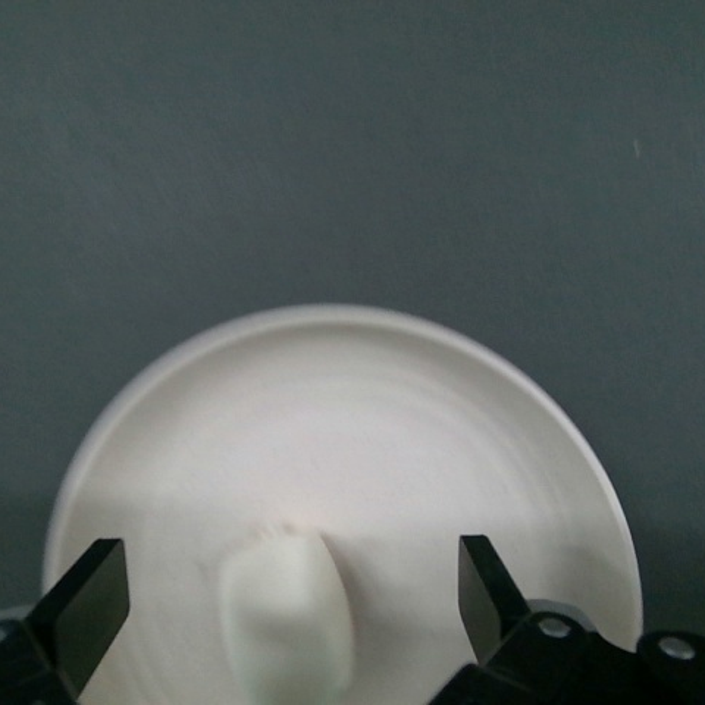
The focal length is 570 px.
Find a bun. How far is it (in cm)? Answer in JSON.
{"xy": [284, 611], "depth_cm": 20.7}
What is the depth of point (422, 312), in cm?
21.3
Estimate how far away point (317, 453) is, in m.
0.214
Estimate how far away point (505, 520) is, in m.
0.208
